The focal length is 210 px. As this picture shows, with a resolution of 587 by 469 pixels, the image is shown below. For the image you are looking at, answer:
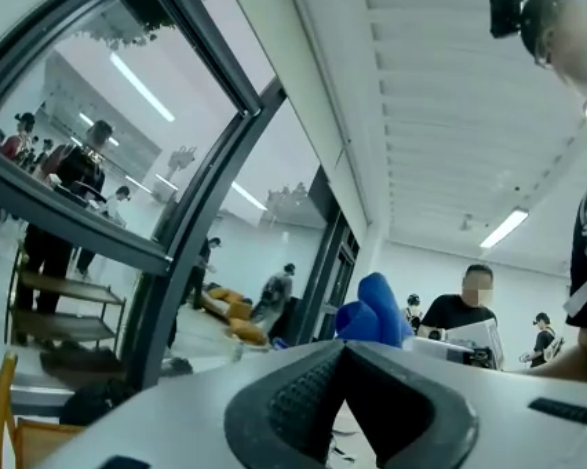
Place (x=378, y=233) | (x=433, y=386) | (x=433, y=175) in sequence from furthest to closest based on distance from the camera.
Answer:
(x=378, y=233)
(x=433, y=175)
(x=433, y=386)

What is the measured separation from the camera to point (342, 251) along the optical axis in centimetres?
253.9

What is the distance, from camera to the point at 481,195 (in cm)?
192.0

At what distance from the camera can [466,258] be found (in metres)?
3.093

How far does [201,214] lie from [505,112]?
229.0 centimetres

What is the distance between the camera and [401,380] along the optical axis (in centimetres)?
5.9

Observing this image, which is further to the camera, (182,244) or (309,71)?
(309,71)

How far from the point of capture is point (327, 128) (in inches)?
60.05

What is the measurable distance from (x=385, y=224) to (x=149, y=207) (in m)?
3.394

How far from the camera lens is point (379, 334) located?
0.453 feet

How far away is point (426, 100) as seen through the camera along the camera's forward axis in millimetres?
1392

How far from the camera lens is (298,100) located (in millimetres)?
1151

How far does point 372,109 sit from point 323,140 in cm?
62.5

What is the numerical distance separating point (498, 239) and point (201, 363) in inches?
141.59

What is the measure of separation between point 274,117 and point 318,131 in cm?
37.2

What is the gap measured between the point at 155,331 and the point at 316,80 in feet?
5.482

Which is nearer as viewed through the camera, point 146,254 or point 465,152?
point 146,254

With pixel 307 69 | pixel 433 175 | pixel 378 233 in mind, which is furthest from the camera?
pixel 378 233

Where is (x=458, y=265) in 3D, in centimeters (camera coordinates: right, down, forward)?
(305.9, 58.0, 310.4)

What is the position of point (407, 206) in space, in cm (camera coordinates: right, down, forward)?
(174.4, -46.0, 289.4)

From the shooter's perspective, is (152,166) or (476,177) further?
(476,177)

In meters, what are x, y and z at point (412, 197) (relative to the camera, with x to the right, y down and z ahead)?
(1.702, -0.552, 2.663)

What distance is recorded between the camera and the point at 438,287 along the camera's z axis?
3.059m
